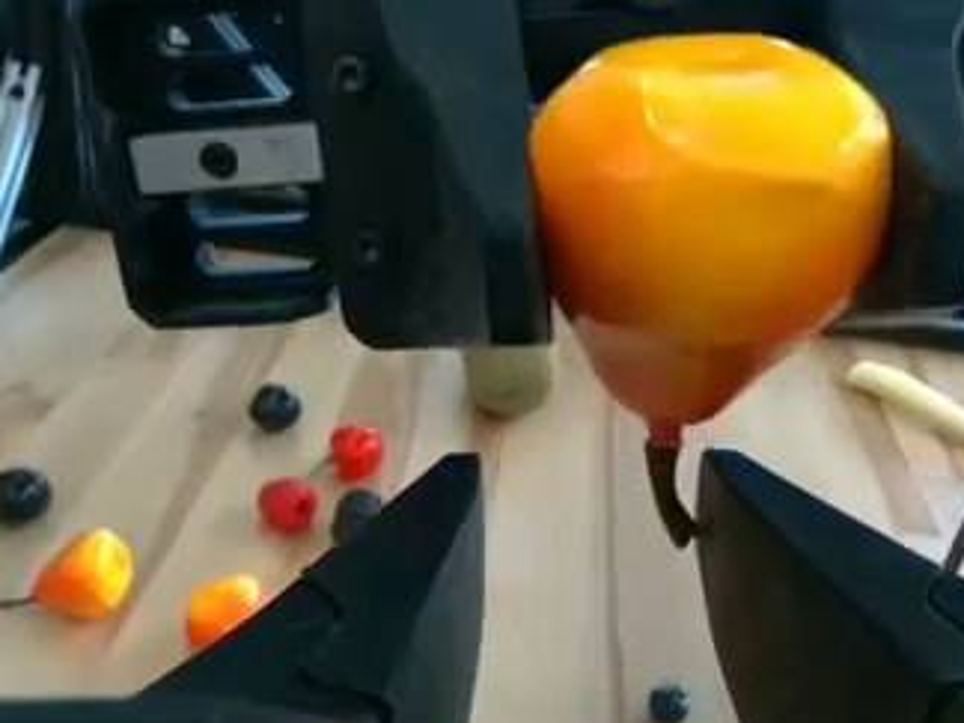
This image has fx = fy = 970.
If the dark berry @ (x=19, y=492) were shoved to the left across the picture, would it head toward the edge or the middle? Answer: the edge
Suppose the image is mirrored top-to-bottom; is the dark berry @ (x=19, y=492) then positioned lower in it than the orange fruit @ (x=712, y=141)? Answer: no
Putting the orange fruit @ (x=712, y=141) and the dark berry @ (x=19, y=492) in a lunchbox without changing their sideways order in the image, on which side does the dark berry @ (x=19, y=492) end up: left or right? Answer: left
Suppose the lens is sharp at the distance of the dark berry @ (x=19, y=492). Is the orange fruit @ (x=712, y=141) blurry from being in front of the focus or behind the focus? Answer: in front of the focus
